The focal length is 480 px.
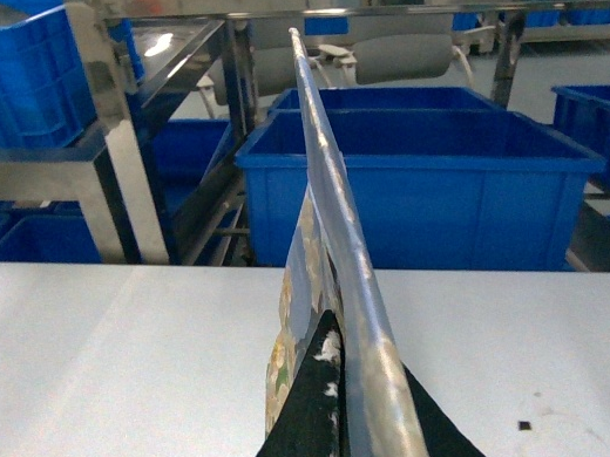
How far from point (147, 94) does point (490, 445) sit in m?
0.68

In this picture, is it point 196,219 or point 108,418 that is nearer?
point 108,418

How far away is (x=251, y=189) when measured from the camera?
66.3 cm

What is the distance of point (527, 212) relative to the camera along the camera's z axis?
2.094ft

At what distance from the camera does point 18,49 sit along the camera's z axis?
568mm

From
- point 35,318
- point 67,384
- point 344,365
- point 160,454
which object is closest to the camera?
point 344,365

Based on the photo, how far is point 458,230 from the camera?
0.66m

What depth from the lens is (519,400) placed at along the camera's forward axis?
458 millimetres

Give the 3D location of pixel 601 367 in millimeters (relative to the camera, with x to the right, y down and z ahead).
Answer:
(299, 141, 485)

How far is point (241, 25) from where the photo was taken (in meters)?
1.17

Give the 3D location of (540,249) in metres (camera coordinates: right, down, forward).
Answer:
(0.325, 0.028, 0.661)

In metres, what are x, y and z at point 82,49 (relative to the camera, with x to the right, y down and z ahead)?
(-0.236, -0.190, 0.494)

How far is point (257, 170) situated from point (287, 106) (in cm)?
56.9

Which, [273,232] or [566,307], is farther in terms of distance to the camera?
[273,232]

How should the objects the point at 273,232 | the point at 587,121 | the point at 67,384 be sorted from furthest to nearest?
1. the point at 587,121
2. the point at 273,232
3. the point at 67,384

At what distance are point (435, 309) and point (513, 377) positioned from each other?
0.11m

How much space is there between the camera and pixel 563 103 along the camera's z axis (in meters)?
1.16

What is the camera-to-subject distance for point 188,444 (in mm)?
428

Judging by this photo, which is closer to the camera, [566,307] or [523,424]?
[523,424]

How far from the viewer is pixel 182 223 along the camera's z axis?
80.9 centimetres

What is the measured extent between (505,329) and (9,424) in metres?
0.52

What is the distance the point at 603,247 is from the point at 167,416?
65.3 centimetres

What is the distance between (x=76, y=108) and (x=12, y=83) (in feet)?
0.32
